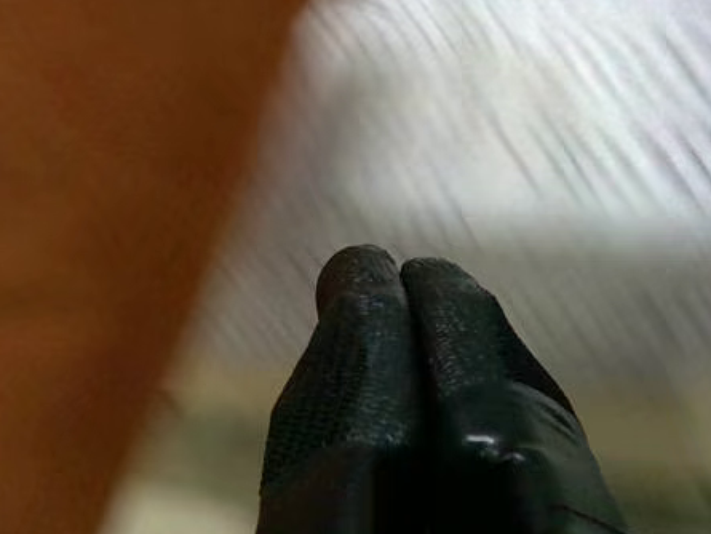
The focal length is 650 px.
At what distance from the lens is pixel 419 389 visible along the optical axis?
6.5 centimetres

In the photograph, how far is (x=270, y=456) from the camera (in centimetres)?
6.3

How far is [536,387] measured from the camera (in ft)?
0.210

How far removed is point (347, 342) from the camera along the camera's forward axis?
0.068 metres

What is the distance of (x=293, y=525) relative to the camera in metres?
0.061

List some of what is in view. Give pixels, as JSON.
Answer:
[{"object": "cushion", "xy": [40, 210]}]

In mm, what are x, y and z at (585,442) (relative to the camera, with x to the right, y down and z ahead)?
(22, 17, 62)

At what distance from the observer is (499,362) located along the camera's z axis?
0.066m

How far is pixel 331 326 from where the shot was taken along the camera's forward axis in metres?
0.071

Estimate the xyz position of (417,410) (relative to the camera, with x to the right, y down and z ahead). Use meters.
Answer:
(0.006, 0.014, 0.063)

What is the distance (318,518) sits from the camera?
6.0 centimetres
